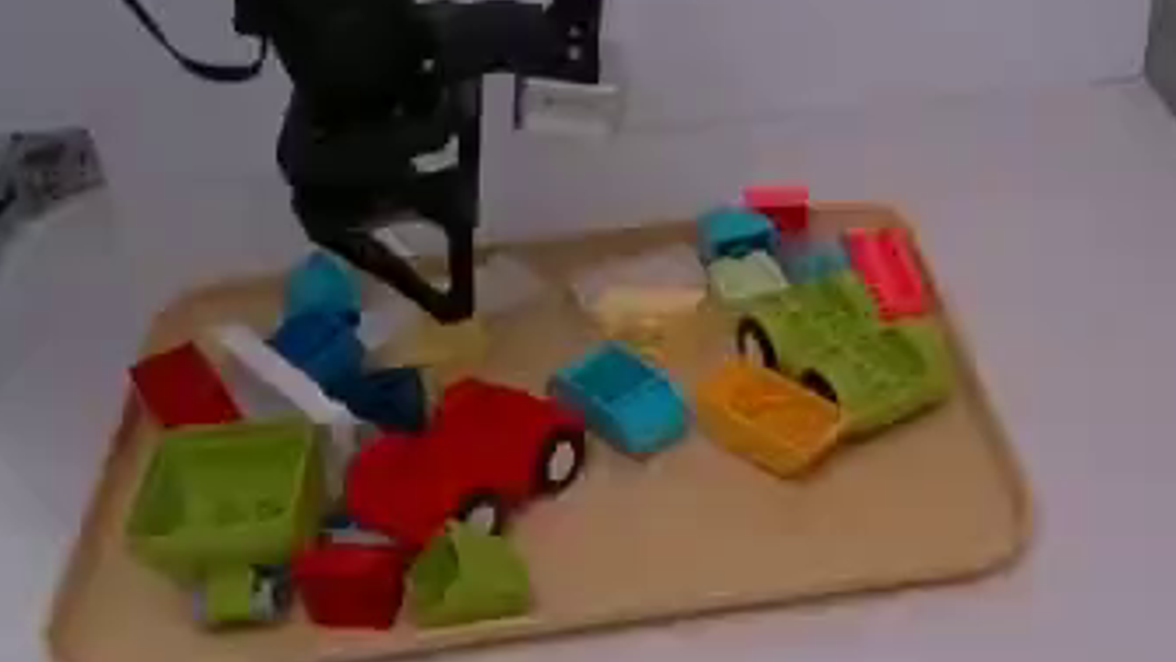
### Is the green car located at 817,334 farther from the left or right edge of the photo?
Left.

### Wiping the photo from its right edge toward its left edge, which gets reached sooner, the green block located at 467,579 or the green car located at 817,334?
The green car.

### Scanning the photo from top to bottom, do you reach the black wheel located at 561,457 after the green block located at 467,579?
No.

